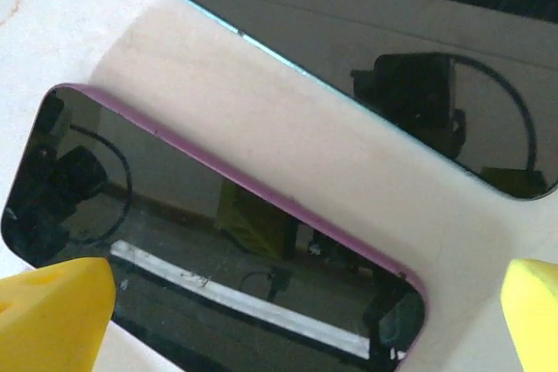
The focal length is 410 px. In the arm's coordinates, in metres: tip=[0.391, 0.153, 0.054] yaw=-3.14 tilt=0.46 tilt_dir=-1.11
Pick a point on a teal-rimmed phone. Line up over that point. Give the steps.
Teal-rimmed phone: pixel (386, 20)
Where the gripper would land: (330, 235)
Offset right in the image ≈ 0.016 m
Offset up in the image ≈ 0.065 m
Image right, in the arm's axes = (cos(yaw), sin(yaw)) = (cos(-3.14), sin(-3.14)) = (-1.000, -0.002)
Image up, in the arm's axes = (-sin(yaw), cos(yaw)) = (0.002, -1.000)
Move = offset right × image right + offset up × image up = 0.016 × (-1.000, -0.002) + 0.065 × (0.002, -1.000) = (-0.016, -0.065) m
Goal = tip + move = (0.391, 0.153) + (-0.016, -0.065) = (0.375, 0.088) m
Length of the move = √((-0.016)² + (-0.065)²) = 0.067 m
Already lined up (within 0.02 m)? 0.067 ≥ 0.02, so no
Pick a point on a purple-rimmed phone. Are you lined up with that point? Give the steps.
Purple-rimmed phone: pixel (211, 248)
Where the gripper would land: (330, 235)
Offset right in the image ≈ -0.039 m
Offset up in the image ≈ -0.007 m
Image right, in the arm's axes = (cos(yaw), sin(yaw)) = (cos(-3.14), sin(-3.14)) = (-1.000, -0.002)
Image up, in the arm's axes = (-sin(yaw), cos(yaw)) = (0.002, -1.000)
Move = offset right × image right + offset up × image up = -0.039 × (-1.000, -0.002) + (-0.007) × (0.002, -1.000) = (0.039, 0.007) m
Goal = tip + move = (0.391, 0.153) + (0.039, 0.007) = (0.430, 0.160) m
Length of the move = √(0.039² + 0.007²) = 0.040 m
Lined up (within 0.02 m)? 0.040 ≥ 0.02, so no
